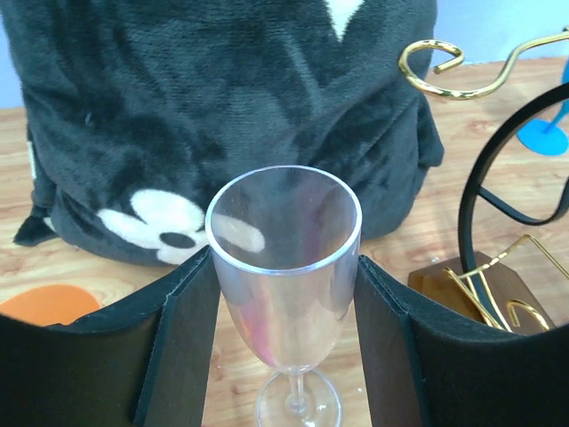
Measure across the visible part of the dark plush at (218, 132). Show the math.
True size ~ 37.3 cm
Edge pixels: (28, 132), (437, 132)
Apparent size = 437 - 28 = 409 px
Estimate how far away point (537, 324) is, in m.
0.346
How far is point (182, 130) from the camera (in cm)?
20.9
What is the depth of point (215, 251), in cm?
11.3
